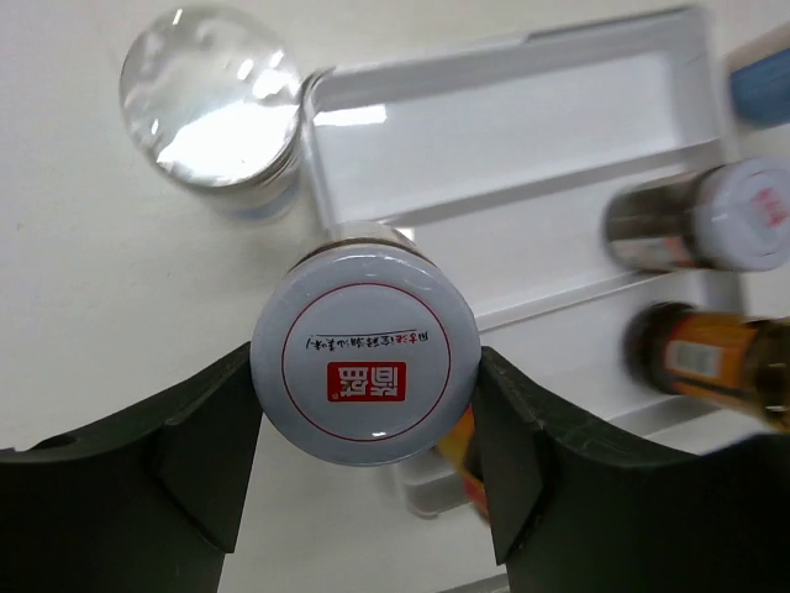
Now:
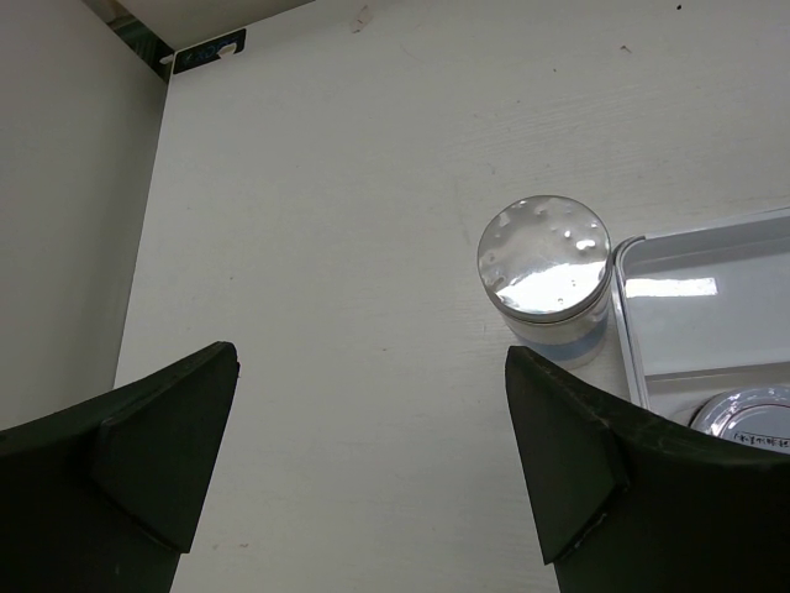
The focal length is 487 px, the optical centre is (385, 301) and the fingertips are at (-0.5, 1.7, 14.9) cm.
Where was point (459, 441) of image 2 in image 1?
[151, 325]
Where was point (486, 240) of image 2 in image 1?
[130, 74]
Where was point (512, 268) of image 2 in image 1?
[176, 112]
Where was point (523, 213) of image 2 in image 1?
[181, 36]
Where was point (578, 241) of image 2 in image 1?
[257, 86]
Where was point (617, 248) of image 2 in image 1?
[306, 82]
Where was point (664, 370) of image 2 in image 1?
[358, 213]
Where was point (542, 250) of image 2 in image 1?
[213, 90]
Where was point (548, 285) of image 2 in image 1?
[228, 142]
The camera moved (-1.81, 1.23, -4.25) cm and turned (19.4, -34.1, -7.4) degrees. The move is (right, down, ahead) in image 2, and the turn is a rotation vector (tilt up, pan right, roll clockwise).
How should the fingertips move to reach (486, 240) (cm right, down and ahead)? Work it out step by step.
Match in image 1: (130, 74)
Lens distortion: small, but the shift is too small to rely on once the turn is undone
Depth by eye ≈ 22.4 cm
Right of the camera = (x − centre x) × depth / focal length = (486 − 385) × 22.4 / 487 = 4.6 cm
Down from the camera = (y − centre y) × depth / focal length = (240 − 301) × 22.4 / 487 = -2.8 cm
Offset = (right, down, depth) − fingertips = (4.6, -2.8, 22.4) − (-0.5, 1.7, 14.9) = (5.1, -4.5, 7.5) cm
Is that point where the fingertips would close? no
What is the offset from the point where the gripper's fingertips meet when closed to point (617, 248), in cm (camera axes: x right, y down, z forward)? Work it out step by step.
Match in image 1: (306, 82)
Lens distortion: small, but the shift is too small to rely on once the turn is undone
Depth by eye ≈ 29.9 cm
Right of the camera ≈ 14.4 cm
Down from the camera ≈ -3.2 cm
Offset = (right, down, depth) − fingertips = (14.4, -3.2, 29.9) − (-0.5, 1.7, 14.9) = (14.9, -4.9, 15.0) cm
Is that point where the fingertips would close? no
